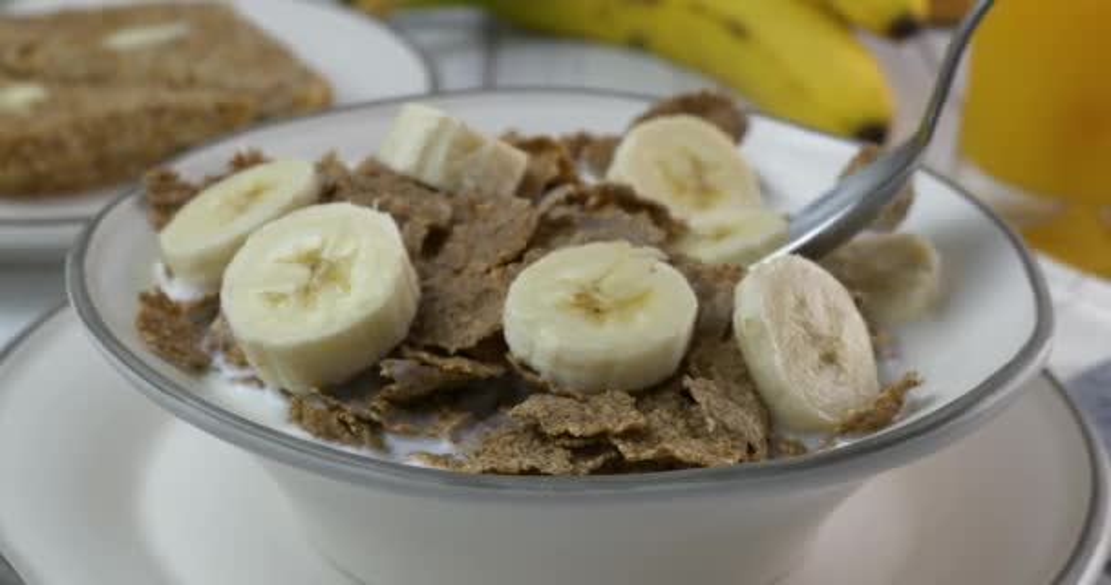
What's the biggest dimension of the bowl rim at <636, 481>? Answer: 0.144 m.
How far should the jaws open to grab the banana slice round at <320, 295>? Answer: 0.031 m.
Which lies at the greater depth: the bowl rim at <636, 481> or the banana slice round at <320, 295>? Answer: The banana slice round.
